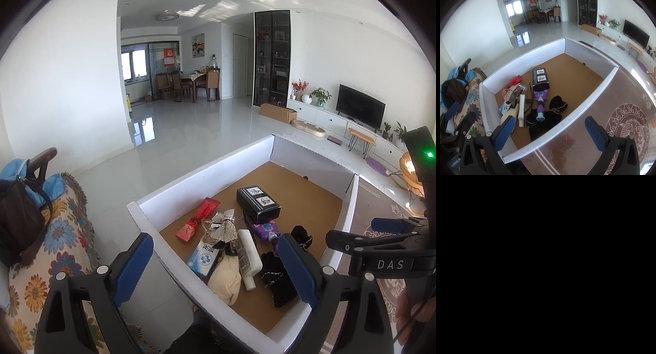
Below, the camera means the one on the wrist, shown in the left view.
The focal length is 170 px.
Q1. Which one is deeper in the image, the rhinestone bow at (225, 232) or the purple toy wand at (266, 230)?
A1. The purple toy wand.

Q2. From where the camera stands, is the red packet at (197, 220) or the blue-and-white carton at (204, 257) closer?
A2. The blue-and-white carton.

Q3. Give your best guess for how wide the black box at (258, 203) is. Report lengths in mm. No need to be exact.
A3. 68 mm.

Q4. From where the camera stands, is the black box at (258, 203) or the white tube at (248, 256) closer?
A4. The white tube.

